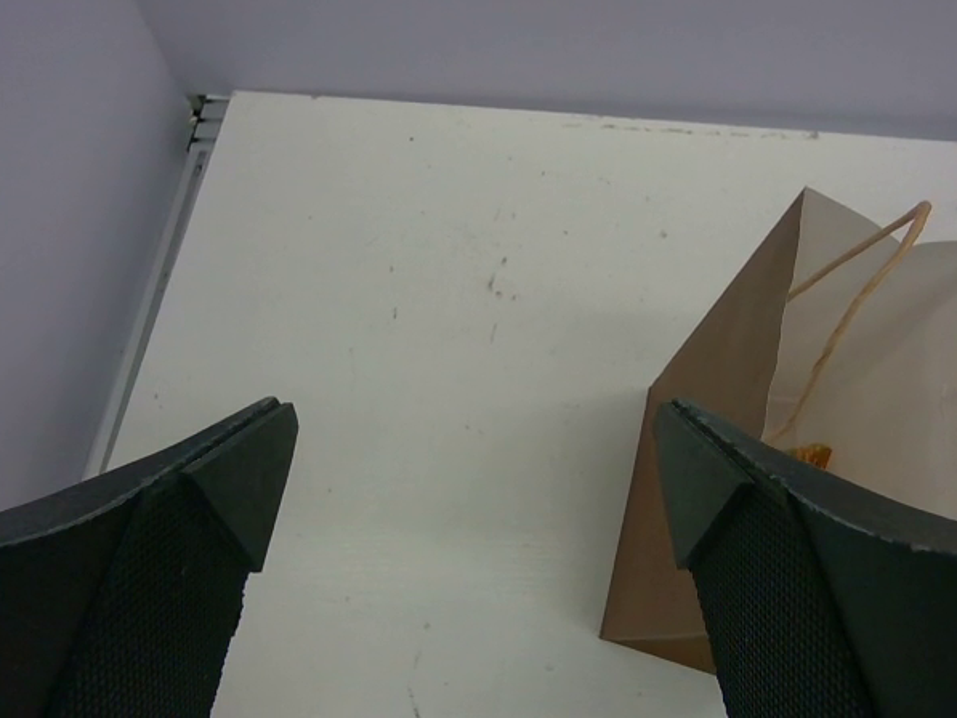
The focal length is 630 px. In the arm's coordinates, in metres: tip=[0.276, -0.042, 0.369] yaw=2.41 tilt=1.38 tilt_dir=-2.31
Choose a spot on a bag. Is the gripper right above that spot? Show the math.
Bag: pixel (853, 340)
Going straight down, the gripper lands at: (466, 622)
Error right in the image ~ 0.207 m
Error up in the image ~ 0.116 m
Image right, in the arm's axes = (cos(yaw), sin(yaw)) = (cos(2.41), sin(2.41)) = (-0.744, 0.668)
Image up, in the arm's axes = (-sin(yaw), cos(yaw)) = (-0.668, -0.744)
Move = error right * image right + error up * image up = 0.207 * (-0.744, 0.668) + 0.116 * (-0.668, -0.744) = (-0.231, 0.052) m
Goal = tip + move = (0.276, -0.042) + (-0.231, 0.052) = (0.045, 0.010) m
Length of the move = sqrt((-0.231)**2 + 0.052**2) = 0.237 m
Lined up (within 0.02 m)? 0.237 >= 0.02, so no
